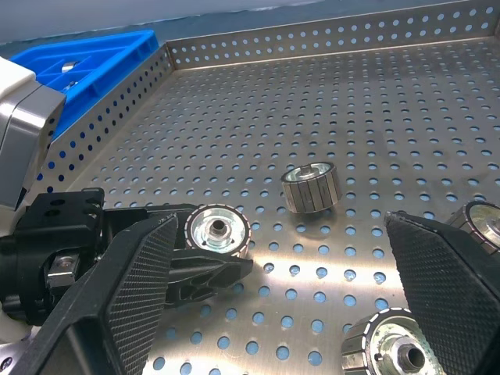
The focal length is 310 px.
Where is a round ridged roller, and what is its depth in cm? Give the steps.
Location: (311, 187)
Edge pixels: (284, 194), (337, 182)
Apparent size = sqrt((337 - 284)^2 + (194 - 182)^2) = 54 px
Physical size ≈ 3.6 cm
Distance from the camera = focal length * physical size / apparent size = 310 * 3.6 / 54 = 20.7 cm
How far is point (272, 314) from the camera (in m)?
0.173
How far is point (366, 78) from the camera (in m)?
0.354
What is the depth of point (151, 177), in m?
0.293
